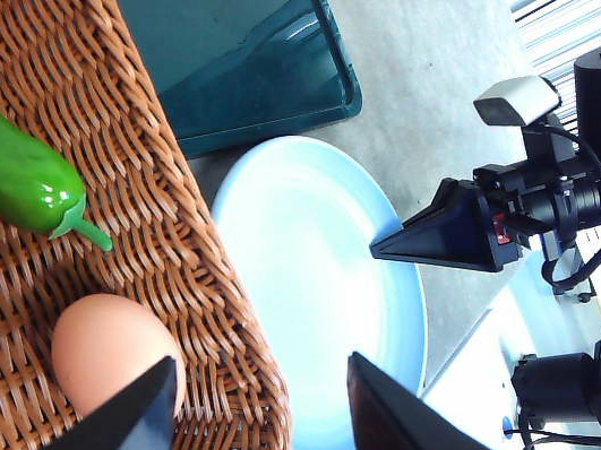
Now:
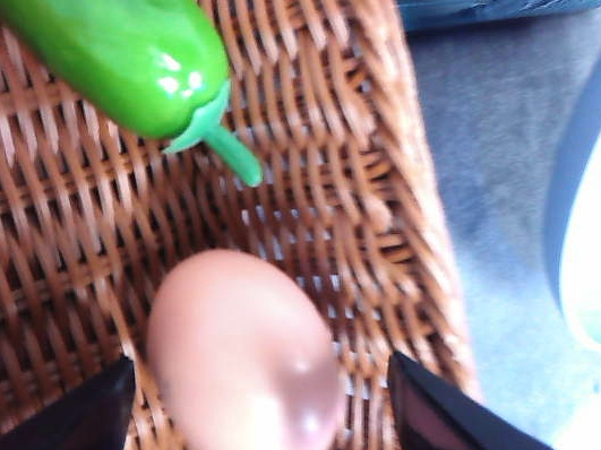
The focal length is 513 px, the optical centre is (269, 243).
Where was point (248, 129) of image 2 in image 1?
[104, 221]
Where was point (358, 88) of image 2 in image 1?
[164, 188]
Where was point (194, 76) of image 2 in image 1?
[62, 193]
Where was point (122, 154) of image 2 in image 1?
[22, 248]
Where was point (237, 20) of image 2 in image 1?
[87, 159]
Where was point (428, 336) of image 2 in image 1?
[233, 326]
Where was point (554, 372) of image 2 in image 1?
hidden
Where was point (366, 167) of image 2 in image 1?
[177, 232]
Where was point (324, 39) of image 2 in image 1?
[140, 164]
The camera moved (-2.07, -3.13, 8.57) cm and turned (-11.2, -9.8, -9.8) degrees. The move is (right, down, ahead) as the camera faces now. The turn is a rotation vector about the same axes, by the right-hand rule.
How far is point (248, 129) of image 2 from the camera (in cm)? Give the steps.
Match in image 1: (104, 221)
Lens distortion: small
Without the rotation = (104, 221) rotated by (11.2, 9.8, 9.8) degrees = (207, 101)
Disparity in x = 207 − 248 = -41 px
Pixels from centre = 207 − 269 = -62 px
Depth = (focal length × move right − pixels from centre × move ahead) ÷ disparity = (513 × (-2.07) − (-62) × 8.57) ÷ (-41) = (-1061.91 − (-531.34)) ÷ (-41) = -530.57 ÷ (-41) = 12.9 cm
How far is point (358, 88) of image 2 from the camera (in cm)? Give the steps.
Match in image 1: (164, 188)
Lens distortion: small
Without the rotation = (164, 188) rotated by (11.2, 9.8, 9.8) degrees = (270, 75)
Disparity in x = 270 − 358 = -88 px
Pixels from centre = 270 − 269 = 1 px
Depth = (focal length × move right − pixels from centre × move ahead) ÷ disparity = (513 × (-2.07) − 1 × 8.57) ÷ (-88) = (-1061.91 − 8.57) ÷ (-88) = -1070.48 ÷ (-88) = 12.2 cm
